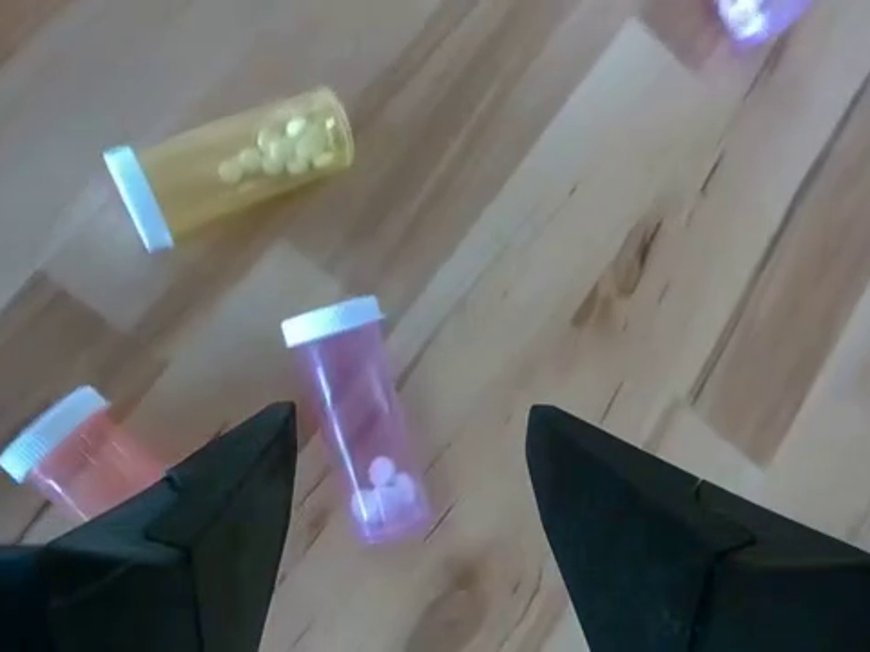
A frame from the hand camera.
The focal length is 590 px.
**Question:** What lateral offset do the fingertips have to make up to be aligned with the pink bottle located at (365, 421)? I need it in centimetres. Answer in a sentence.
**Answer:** The horizontal offset in the image from the tool tip to the pink bottle located at (365, 421) is 1.2 centimetres to the left.

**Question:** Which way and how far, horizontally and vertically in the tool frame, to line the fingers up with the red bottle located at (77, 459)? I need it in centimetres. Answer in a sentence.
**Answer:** Move the gripper 8.7 centimetres to the left and 2.9 centimetres down.

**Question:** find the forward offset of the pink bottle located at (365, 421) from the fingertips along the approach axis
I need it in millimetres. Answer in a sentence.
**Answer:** Looking down the gripper's axis, the fingertips are behind the pink bottle located at (365, 421) by 50 millimetres.

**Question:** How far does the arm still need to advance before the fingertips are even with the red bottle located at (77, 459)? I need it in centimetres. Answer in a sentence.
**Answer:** The forward distance from the fingertips along the approach axis to the red bottle located at (77, 459) is 3.6 centimetres.

